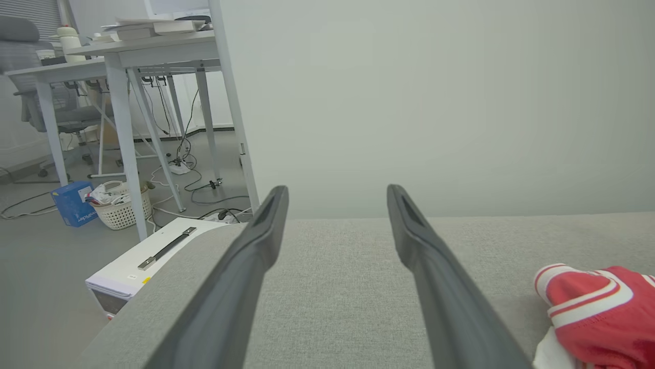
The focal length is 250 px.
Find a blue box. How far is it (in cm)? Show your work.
Location: (78, 213)
Edge pixels: (69, 184), (86, 222)
Apparent size = sqrt((86 - 69)**2 + (222 - 184)**2) = 42 px
True size ~ 21.7 cm
Distance = focal length * true size / apparent size = 250 * 21.7 / 42 = 129.2 cm
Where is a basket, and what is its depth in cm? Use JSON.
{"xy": [114, 214], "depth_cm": 116.4}
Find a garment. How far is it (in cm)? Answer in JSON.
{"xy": [601, 300], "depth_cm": 19.5}
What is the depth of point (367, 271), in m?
0.342
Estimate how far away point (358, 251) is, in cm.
38.5
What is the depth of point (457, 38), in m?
0.524
